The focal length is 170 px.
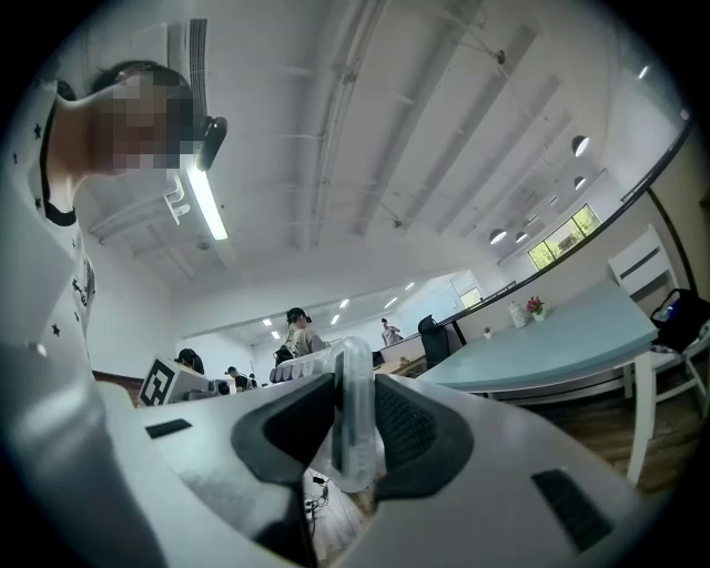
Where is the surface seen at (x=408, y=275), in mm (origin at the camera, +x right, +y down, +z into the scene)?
(1256, -294, 3751)

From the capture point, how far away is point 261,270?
2824 mm

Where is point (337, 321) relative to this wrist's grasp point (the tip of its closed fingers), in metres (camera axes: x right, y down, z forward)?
(-0.535, 1.002, 5.151)

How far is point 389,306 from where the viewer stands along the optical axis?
5.421 meters

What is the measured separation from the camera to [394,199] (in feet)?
10.771

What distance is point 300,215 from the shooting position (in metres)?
2.609

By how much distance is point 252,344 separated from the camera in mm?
5119

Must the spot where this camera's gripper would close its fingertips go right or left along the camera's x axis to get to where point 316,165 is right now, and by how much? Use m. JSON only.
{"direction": "left", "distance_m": 0.491}

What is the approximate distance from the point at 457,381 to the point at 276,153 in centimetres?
274.4

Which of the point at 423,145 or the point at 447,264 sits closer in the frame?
the point at 423,145

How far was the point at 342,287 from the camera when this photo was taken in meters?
3.152

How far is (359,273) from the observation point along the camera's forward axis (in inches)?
133.85

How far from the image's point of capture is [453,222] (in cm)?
429.5

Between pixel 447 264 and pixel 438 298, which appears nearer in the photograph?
pixel 447 264

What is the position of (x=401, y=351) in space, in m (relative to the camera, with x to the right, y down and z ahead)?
(0.675, 0.916, 2.297)

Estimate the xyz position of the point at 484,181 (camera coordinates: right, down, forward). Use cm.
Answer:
(323.1, -267.3, 310.5)

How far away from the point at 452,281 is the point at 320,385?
645.4 centimetres

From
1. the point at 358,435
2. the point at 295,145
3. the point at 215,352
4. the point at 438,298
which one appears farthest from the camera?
the point at 438,298

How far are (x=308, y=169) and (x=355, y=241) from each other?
202.6 centimetres

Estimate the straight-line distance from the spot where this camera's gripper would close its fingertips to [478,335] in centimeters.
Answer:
161.2

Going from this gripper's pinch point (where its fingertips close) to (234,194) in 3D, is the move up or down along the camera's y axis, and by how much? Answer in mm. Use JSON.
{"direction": "up", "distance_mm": 1315}

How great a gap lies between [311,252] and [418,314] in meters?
3.946

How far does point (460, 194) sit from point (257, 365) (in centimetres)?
805.0

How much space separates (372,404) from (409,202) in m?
4.288

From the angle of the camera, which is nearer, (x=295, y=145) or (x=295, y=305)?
(x=295, y=145)

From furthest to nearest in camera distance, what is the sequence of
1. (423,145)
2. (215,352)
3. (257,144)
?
1. (215,352)
2. (423,145)
3. (257,144)

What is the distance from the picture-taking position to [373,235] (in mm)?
3935
